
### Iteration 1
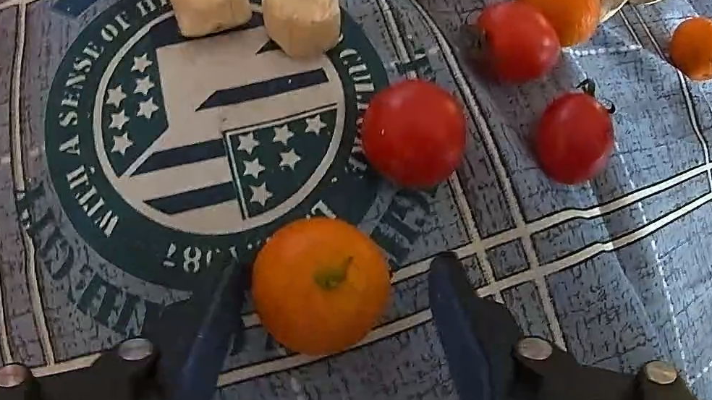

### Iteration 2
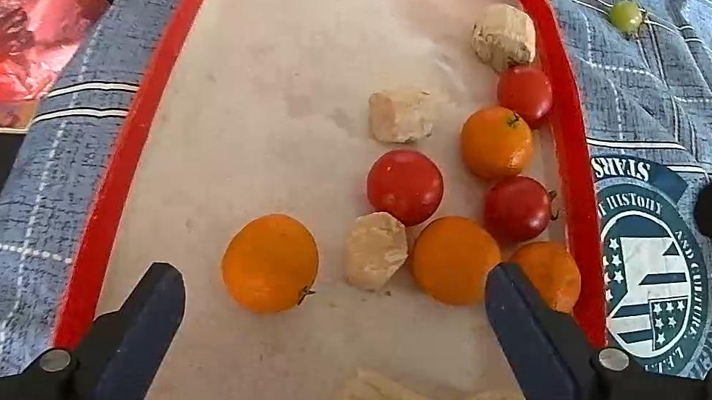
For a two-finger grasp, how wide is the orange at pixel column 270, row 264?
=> ~3.6 centimetres
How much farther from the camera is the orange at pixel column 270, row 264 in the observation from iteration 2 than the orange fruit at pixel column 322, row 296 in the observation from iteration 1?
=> 4.5 centimetres
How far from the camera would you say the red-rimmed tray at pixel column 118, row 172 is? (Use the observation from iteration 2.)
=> ~15.8 centimetres
